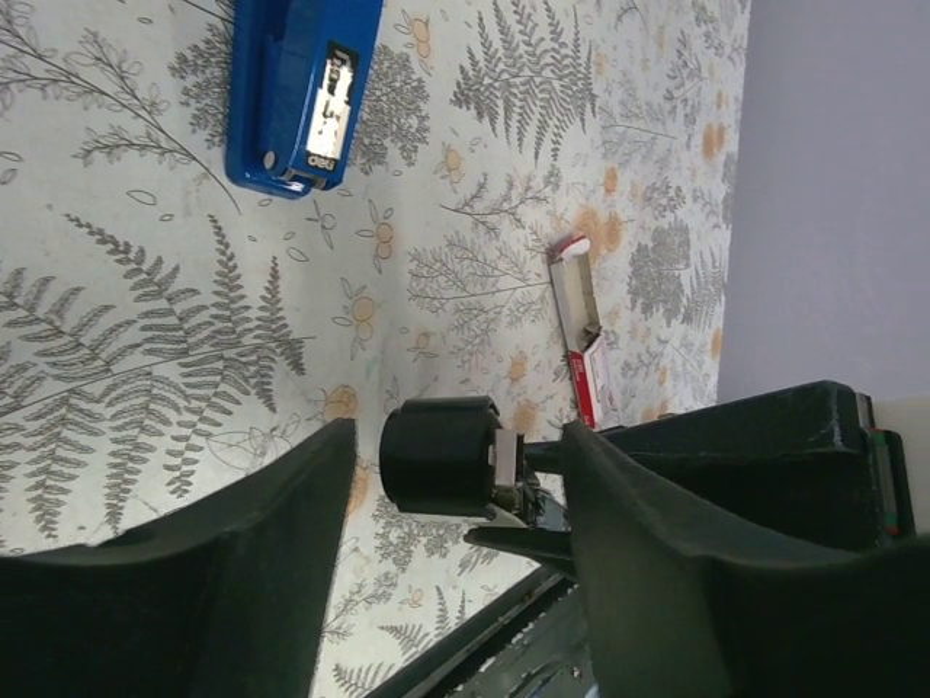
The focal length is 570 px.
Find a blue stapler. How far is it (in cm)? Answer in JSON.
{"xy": [307, 87], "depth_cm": 17.7}
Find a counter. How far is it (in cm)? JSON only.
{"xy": [176, 335], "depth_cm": 19.2}
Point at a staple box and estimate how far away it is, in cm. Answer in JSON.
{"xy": [577, 306], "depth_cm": 40.3}
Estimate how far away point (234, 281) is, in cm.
20.6
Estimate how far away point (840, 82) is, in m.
0.65
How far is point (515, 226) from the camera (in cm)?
33.7
